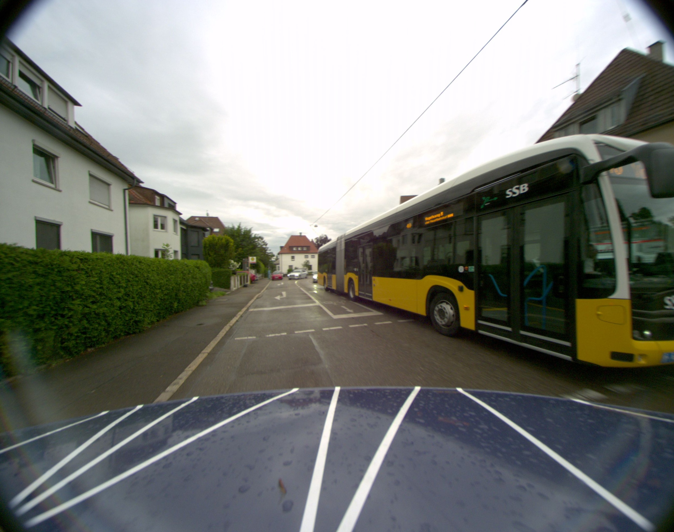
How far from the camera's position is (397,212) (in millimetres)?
6739

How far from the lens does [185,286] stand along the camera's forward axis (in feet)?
31.6

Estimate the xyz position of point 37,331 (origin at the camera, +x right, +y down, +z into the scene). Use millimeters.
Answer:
(-4590, 960, 3614)

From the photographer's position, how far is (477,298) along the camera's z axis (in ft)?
13.3

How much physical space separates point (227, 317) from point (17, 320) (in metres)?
5.31

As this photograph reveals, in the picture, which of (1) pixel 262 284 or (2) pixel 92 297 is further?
(1) pixel 262 284

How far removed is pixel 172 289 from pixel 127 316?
2.06m

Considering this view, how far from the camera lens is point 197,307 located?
1075 cm

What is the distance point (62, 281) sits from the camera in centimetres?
396

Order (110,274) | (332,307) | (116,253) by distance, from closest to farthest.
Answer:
(110,274)
(332,307)
(116,253)

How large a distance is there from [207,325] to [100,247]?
395 inches

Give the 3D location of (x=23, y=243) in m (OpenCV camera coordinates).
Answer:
(-11.09, -0.89, 8.32)

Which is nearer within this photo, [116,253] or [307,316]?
[307,316]

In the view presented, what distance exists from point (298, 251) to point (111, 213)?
57615mm

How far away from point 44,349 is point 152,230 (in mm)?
20996

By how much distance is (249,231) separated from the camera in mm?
41533

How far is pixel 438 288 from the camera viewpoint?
498cm

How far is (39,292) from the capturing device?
3.62 meters

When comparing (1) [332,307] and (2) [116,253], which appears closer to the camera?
(1) [332,307]

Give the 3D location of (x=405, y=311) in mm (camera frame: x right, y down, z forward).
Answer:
(1761, 1113, 6196)

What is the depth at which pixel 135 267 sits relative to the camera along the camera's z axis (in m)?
5.99

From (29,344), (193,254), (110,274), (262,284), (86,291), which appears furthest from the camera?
(193,254)

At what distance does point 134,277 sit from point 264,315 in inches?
168
